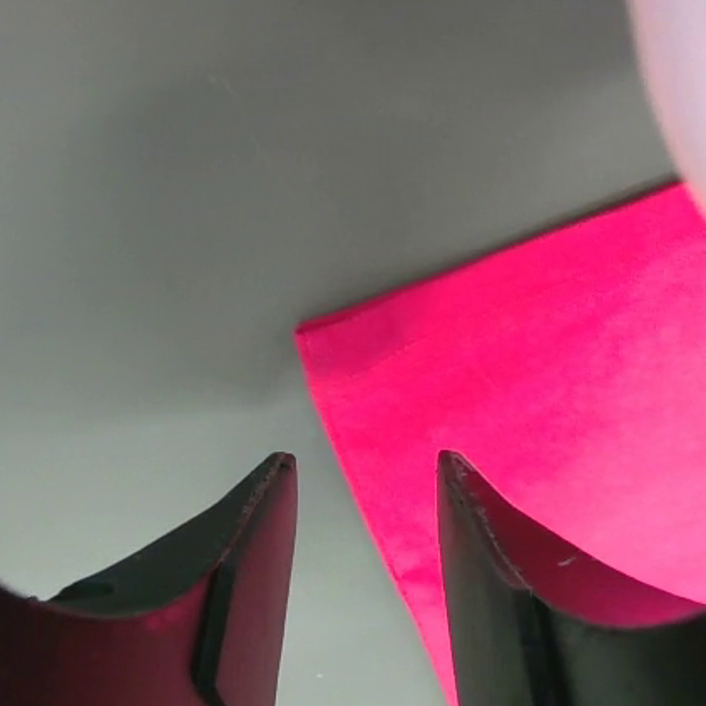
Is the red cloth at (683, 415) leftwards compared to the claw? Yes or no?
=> no
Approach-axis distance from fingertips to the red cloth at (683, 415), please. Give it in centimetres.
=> 3.9
